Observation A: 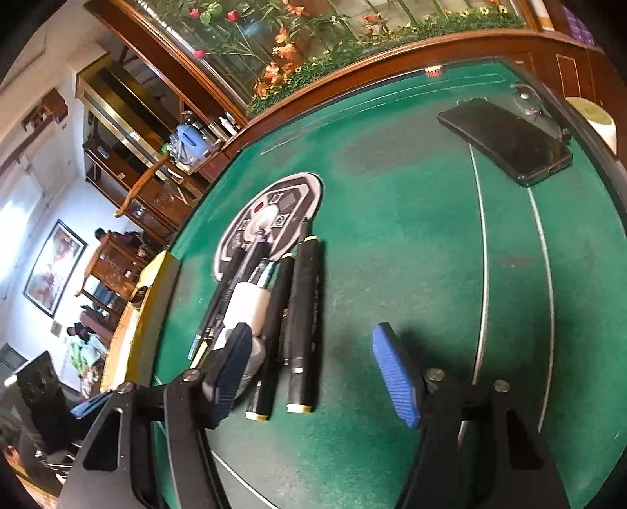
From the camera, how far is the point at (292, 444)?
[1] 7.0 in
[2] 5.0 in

2

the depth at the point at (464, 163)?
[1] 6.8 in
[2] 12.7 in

1

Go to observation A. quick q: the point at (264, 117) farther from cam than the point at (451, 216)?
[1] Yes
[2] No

1

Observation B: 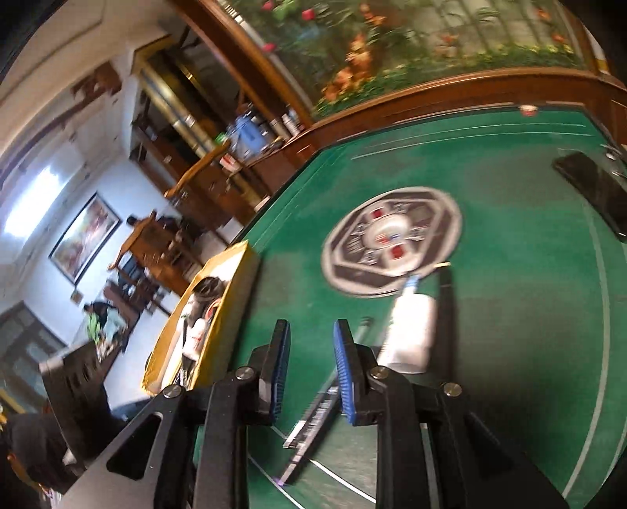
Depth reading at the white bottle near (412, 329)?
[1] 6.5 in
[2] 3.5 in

1

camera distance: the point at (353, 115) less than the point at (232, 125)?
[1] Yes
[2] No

1

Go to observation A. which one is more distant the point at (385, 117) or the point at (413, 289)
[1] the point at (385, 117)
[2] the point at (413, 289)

1

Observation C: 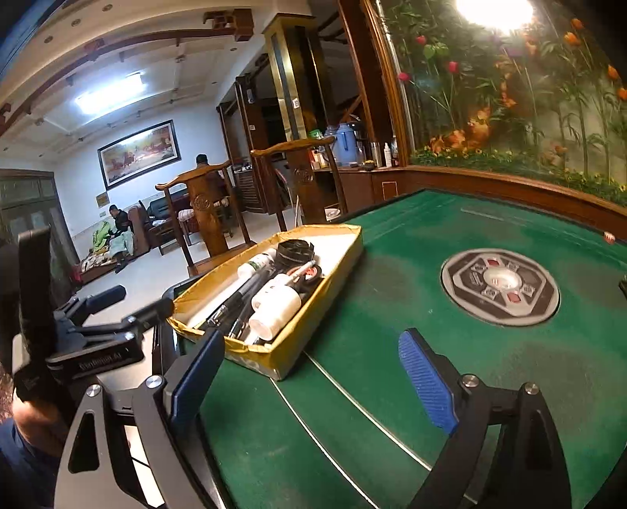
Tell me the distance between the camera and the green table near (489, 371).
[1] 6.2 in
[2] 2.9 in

1

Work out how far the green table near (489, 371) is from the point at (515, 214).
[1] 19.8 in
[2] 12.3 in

1

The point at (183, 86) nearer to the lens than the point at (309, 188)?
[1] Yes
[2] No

2

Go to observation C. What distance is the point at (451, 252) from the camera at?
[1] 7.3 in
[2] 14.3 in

2

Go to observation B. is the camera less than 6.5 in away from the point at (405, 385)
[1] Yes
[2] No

1

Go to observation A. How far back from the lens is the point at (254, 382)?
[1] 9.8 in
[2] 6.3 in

2

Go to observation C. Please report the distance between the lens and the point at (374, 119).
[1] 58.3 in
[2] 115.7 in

1

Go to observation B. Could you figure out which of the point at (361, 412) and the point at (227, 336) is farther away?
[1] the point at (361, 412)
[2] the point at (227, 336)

2

